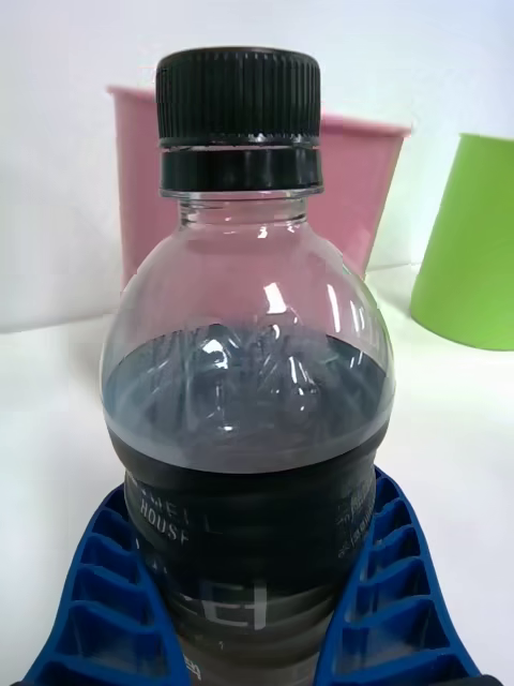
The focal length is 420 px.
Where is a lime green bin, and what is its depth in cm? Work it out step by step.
Pixel: (466, 277)
Edges: (462, 135), (462, 343)
Size in pixels = 343 - 135 = 208 px
Real size ≈ 23.5 cm
Depth = focal length * real size / size in pixels = 420 * 23.5 / 208 = 47.5 cm
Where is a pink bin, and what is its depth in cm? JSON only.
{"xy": [358, 167], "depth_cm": 18.9}
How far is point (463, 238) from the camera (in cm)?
47.0
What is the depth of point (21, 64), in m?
0.329
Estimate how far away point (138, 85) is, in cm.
37.9
